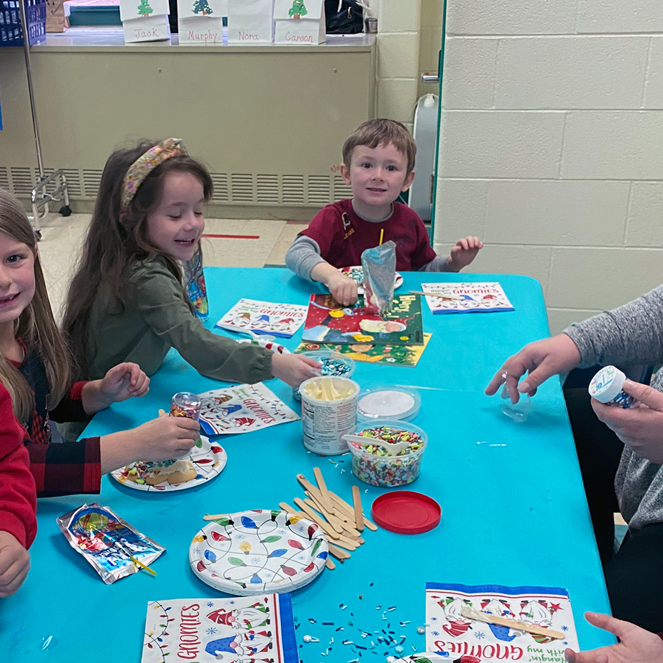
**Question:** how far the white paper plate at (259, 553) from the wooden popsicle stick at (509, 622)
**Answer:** 29 cm

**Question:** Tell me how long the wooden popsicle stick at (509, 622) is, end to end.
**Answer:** 11 cm

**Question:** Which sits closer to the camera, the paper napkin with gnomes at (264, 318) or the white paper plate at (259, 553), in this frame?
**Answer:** the white paper plate

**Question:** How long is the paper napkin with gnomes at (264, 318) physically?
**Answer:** 15 cm

